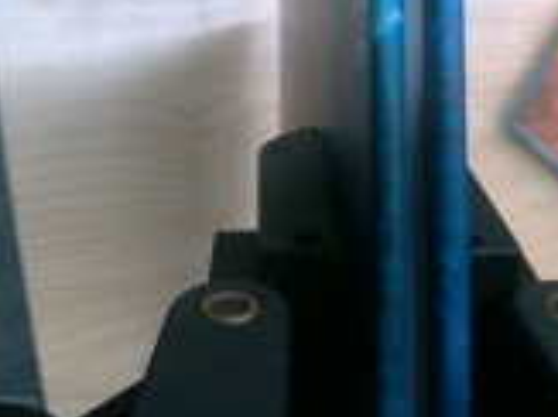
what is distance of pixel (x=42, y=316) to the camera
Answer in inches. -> 14.3 in
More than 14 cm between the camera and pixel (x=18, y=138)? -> Yes
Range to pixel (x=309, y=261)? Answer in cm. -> 8.4 cm
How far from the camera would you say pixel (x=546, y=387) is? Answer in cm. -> 6.9 cm
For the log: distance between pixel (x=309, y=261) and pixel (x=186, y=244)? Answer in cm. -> 30.1 cm
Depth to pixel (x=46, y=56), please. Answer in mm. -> 359 mm
